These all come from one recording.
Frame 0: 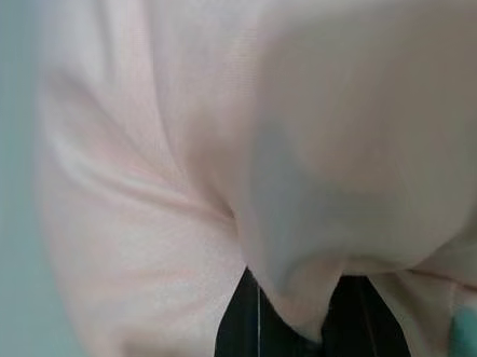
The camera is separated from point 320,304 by 0.07 m.
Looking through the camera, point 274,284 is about 0.07 m away.
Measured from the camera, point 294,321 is 0.07 m away.
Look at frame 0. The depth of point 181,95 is 0.09 m.
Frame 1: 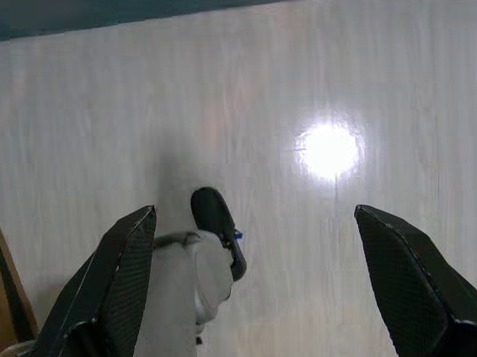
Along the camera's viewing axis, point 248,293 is 0.67 m out.
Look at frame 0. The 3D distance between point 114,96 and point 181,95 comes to 0.03 m.
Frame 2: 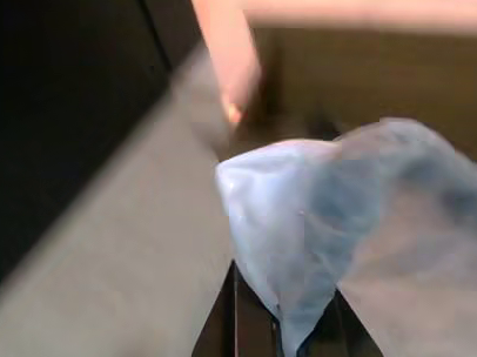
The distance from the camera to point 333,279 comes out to 0.08 m.
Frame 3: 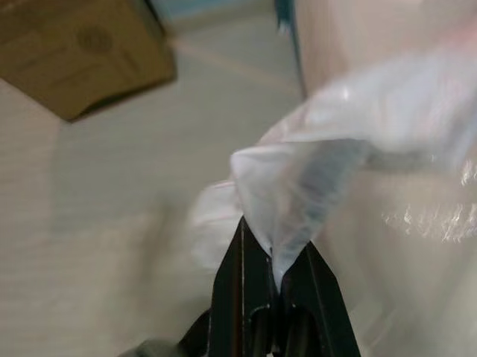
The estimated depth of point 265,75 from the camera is 0.89 m.
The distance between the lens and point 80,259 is 0.85 m.
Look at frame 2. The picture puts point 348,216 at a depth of 0.08 m.
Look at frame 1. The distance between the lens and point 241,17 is 0.64 m.
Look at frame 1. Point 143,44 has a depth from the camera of 0.65 m.
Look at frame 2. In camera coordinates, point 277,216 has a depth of 0.09 m.
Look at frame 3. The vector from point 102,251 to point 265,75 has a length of 0.68 m.
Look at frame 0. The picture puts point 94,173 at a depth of 0.13 m.
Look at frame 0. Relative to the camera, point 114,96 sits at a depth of 0.12 m.
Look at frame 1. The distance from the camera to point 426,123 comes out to 0.66 m.
